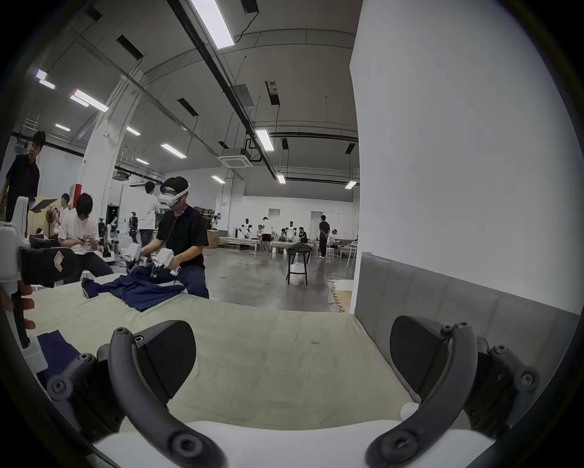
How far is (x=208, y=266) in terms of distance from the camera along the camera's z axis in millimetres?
3987

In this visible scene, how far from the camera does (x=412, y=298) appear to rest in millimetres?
443

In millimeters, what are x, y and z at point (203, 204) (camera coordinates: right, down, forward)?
(-5282, -1775, 9345)

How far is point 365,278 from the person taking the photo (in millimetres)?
852

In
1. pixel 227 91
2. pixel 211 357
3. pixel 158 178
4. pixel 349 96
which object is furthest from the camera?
pixel 158 178

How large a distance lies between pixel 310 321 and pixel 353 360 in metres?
0.365

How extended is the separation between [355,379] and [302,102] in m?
6.597

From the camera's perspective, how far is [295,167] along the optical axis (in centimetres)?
1013.7

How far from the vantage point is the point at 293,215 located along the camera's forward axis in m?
8.860

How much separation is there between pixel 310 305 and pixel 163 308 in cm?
184.2

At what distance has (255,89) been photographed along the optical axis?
4.160 m

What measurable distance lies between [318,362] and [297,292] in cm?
229.5

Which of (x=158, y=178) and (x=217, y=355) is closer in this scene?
(x=217, y=355)

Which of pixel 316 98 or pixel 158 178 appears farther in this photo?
pixel 158 178

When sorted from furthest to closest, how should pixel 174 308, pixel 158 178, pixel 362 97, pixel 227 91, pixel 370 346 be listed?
pixel 158 178, pixel 227 91, pixel 362 97, pixel 174 308, pixel 370 346

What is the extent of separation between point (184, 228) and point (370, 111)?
1.762 metres

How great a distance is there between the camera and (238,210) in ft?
29.083

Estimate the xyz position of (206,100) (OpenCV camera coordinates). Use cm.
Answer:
(-302.5, -470.6, 438.2)

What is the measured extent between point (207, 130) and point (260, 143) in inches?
139.41

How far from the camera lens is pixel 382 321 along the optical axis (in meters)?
0.596

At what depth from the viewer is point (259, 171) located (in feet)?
29.900

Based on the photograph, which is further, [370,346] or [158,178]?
[158,178]

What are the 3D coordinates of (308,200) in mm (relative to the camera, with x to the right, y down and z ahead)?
(866, -1810, 8963)
